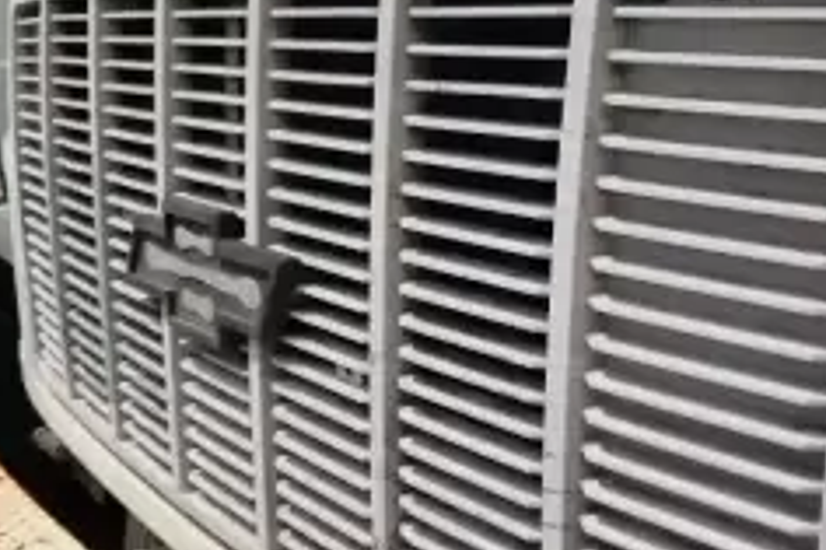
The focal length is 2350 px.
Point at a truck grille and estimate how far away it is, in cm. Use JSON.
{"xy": [526, 324], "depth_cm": 172.5}
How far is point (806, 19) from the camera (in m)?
1.535
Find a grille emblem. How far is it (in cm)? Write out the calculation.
Position in the image: (211, 275)
Endpoints: (134, 215), (274, 327)
Apparent span = sqrt((274 - 134)**2 + (327 - 215)**2) = 179 px
True span ~ 15.9 cm
Depth = focal length * true span / apparent span = 2350 * 15.9 / 179 = 208.7 cm
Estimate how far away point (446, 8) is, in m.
1.780
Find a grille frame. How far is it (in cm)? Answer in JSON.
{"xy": [565, 334], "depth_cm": 168.1}
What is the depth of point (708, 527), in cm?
162.5
